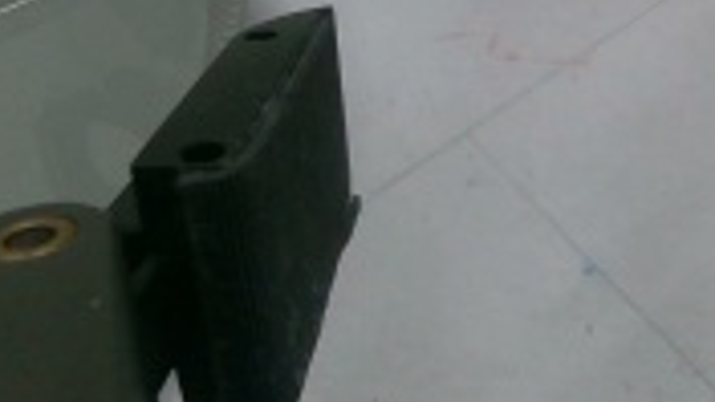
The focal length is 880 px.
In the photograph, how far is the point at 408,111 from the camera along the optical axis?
204mm

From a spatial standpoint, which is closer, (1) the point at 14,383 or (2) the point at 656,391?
(1) the point at 14,383

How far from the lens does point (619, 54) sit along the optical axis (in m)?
0.200

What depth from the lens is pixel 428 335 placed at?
17.5 cm

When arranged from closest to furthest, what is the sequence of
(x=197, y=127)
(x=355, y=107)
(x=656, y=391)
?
(x=197, y=127) → (x=656, y=391) → (x=355, y=107)

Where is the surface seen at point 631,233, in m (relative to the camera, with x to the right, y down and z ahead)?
(0.057, 0.007, 0.176)

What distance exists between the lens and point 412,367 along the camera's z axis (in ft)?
0.567

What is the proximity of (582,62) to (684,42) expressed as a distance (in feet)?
0.082

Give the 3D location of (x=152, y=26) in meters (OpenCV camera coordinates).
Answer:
(-0.049, -0.044, 0.231)

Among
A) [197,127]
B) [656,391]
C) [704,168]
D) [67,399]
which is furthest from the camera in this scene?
[704,168]

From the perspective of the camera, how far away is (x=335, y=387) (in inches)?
6.85

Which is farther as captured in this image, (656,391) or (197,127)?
(656,391)

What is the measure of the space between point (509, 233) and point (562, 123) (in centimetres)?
3.0

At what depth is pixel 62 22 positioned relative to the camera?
0.236 meters

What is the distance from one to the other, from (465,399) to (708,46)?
0.101m

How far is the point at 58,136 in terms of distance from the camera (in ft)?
0.714

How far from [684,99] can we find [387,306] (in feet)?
0.266

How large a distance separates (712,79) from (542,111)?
0.041 metres

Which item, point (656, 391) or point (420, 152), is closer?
point (656, 391)

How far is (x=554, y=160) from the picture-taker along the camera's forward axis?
0.620 ft

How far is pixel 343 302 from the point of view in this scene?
0.183 m

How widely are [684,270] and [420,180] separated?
6.0cm

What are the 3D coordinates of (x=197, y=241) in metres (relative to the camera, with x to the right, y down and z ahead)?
(-0.013, 0.003, 0.082)
